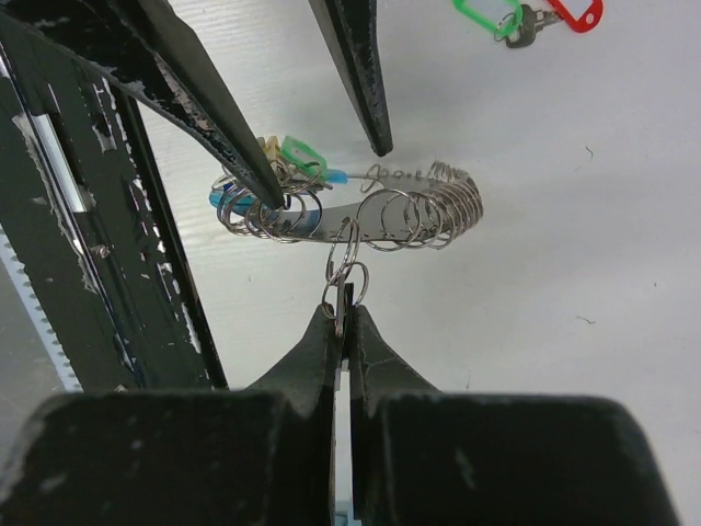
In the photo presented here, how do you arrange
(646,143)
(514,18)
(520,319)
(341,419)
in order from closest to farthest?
(341,419)
(514,18)
(646,143)
(520,319)

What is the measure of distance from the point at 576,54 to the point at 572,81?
0.017 m

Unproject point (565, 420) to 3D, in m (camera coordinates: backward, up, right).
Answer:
(-0.033, -0.012, 0.017)

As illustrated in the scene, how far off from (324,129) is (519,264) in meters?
0.179

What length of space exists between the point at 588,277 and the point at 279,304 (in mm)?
245

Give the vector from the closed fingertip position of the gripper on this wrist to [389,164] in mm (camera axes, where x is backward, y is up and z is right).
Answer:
(-155, 88, 30)

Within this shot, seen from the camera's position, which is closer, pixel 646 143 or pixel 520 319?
pixel 646 143

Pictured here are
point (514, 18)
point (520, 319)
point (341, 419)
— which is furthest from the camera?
point (520, 319)

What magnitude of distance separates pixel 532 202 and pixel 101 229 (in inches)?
12.69

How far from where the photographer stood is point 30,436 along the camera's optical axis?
0.032 m

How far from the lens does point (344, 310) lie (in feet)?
0.424

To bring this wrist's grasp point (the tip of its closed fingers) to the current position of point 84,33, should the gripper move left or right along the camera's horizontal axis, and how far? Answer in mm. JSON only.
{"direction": "left", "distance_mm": 49}

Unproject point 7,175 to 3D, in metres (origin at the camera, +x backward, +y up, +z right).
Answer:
(-0.301, 0.063, -0.244)

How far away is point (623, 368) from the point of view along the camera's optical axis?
1.197 feet

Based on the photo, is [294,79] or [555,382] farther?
[555,382]

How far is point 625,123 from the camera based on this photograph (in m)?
0.294

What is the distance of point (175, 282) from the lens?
335 millimetres

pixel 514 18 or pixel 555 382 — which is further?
pixel 555 382

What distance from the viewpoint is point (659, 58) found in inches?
11.00

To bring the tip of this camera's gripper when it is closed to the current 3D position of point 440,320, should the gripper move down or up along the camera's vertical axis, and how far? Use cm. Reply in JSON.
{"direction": "down", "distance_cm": 2.9}

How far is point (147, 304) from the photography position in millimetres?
340

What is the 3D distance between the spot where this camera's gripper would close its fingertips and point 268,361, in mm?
231

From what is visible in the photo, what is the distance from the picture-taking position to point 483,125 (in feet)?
0.966

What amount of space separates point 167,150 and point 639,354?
16.17 inches

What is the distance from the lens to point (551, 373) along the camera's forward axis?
0.366m

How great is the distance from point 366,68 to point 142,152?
247 millimetres

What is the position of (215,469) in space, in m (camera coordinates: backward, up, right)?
(-0.030, -0.015, -0.010)
